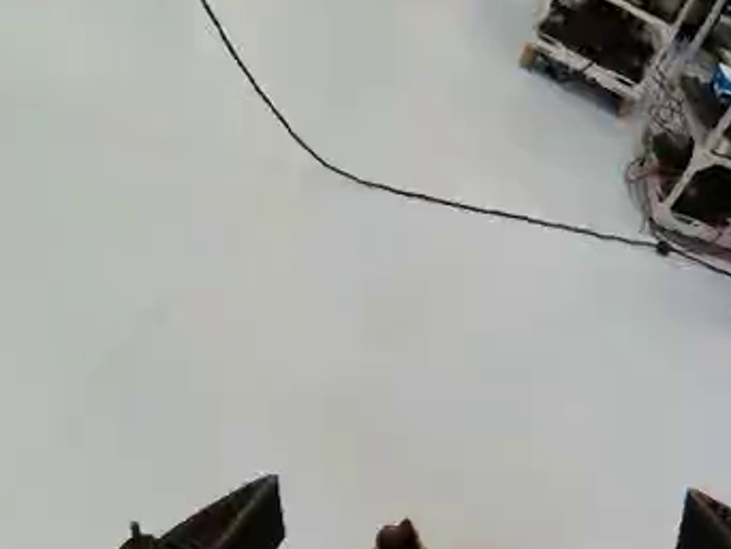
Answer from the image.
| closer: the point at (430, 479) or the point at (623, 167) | The point at (430, 479) |
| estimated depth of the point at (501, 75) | 2.29 meters |
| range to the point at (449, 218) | 1.53 meters |
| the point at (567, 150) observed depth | 1.97 meters |
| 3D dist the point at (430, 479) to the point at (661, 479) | 0.54 meters |
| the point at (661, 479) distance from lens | 0.98 meters |
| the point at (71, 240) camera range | 1.24 meters |
